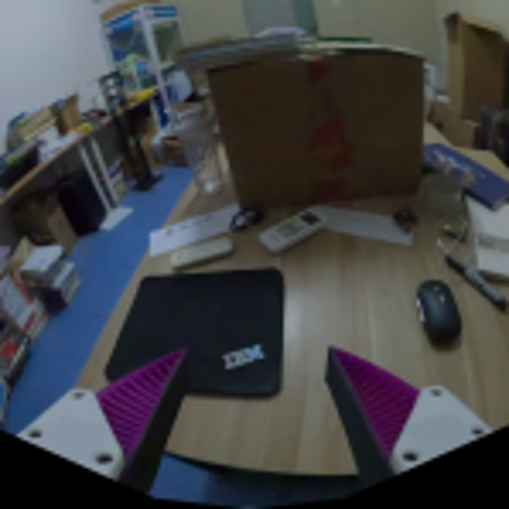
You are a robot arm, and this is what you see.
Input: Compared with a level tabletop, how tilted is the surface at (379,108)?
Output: 89°
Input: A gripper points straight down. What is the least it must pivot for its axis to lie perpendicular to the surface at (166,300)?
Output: 3°
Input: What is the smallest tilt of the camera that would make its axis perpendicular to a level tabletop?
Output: 49°
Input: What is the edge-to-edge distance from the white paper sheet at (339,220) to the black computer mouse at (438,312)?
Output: 12.0 cm
